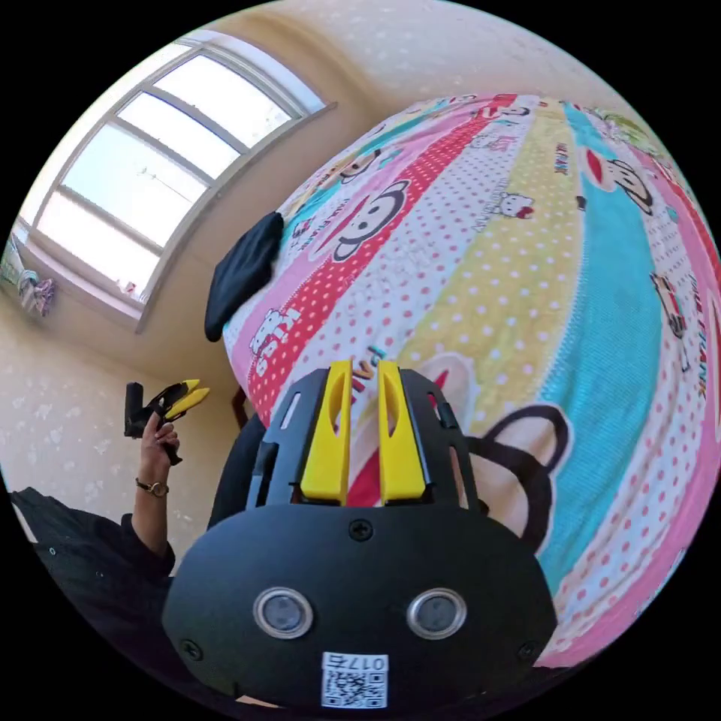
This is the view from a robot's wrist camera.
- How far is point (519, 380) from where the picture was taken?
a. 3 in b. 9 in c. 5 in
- c
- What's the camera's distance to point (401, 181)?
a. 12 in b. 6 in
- a
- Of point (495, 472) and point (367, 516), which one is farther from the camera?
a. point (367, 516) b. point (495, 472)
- b
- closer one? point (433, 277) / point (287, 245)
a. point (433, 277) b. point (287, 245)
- a
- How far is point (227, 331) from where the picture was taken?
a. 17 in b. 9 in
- a
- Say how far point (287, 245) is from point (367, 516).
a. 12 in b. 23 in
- b
